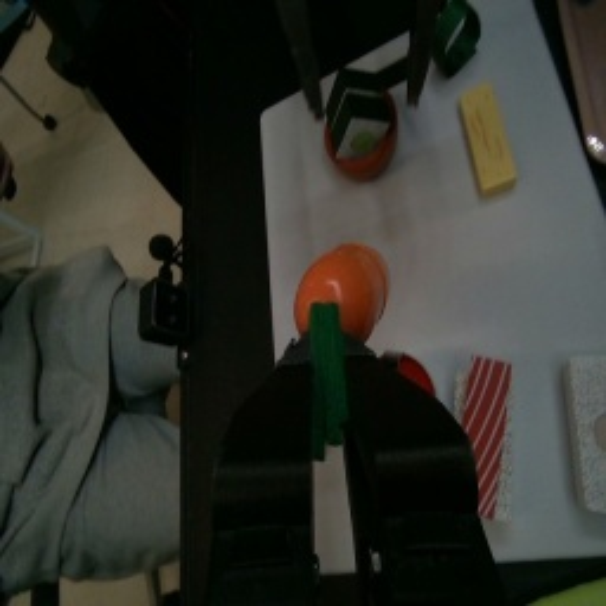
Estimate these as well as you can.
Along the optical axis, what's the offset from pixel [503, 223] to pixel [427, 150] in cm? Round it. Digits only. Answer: 4
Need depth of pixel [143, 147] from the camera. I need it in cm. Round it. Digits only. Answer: 80
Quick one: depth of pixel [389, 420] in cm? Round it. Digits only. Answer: 8
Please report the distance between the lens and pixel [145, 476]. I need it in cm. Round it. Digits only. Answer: 66
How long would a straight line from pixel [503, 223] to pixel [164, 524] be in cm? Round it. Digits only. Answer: 64
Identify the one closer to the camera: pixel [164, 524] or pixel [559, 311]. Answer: pixel [559, 311]
